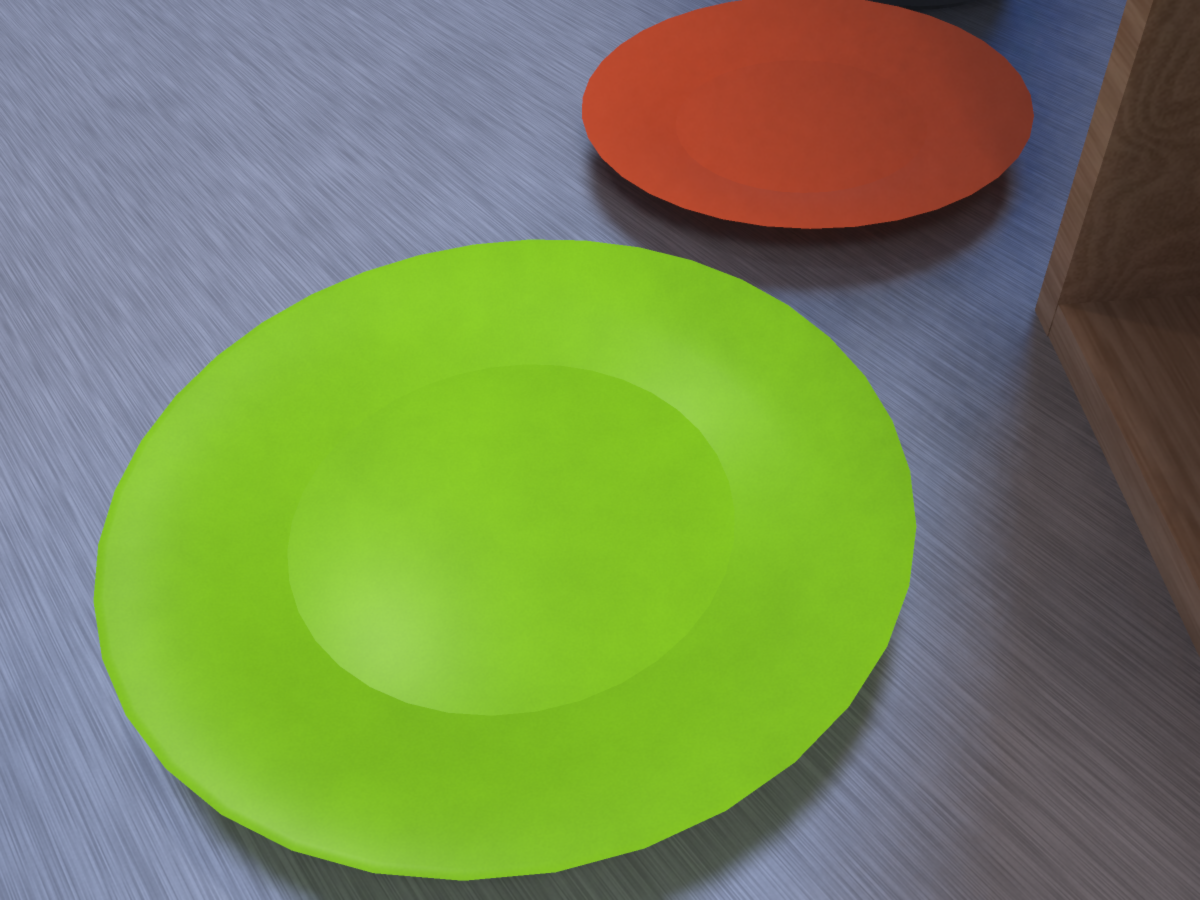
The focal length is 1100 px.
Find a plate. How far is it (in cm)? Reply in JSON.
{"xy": [807, 112], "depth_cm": 52.7}
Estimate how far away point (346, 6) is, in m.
0.642
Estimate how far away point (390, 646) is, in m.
0.335
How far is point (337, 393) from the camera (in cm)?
40.6
